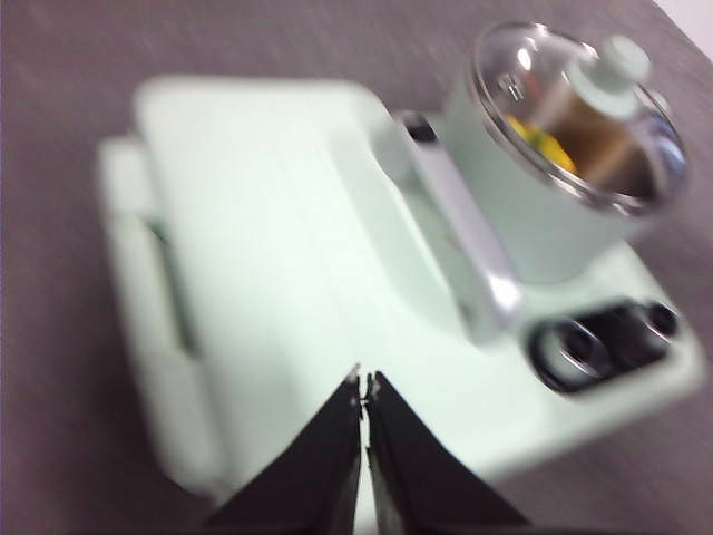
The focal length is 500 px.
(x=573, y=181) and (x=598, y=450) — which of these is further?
(x=598, y=450)

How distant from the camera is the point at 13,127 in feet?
1.193

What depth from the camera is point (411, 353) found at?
0.848 ft

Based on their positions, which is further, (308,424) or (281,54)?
(281,54)

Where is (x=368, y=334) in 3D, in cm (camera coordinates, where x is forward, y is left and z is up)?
(25.6, -0.2, -3.4)

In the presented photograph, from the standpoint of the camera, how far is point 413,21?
618 millimetres

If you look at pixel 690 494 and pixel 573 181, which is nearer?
pixel 573 181

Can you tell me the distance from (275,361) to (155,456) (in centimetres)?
10.3

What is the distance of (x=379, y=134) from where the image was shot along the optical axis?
1.147ft

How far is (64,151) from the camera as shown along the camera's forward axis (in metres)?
0.367

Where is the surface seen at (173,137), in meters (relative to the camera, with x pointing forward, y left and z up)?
(0.288, 0.108, 0.074)

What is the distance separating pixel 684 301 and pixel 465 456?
36.4cm

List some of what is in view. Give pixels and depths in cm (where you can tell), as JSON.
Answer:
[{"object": "flat grill cover", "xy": [257, 256], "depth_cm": 26.2}, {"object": "lid", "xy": [557, 84]}]

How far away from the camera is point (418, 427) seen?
9.3cm

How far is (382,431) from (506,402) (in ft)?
0.614

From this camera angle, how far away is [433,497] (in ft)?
0.237

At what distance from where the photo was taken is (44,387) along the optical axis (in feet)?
0.917

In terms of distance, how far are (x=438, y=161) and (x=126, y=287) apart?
18.1 cm
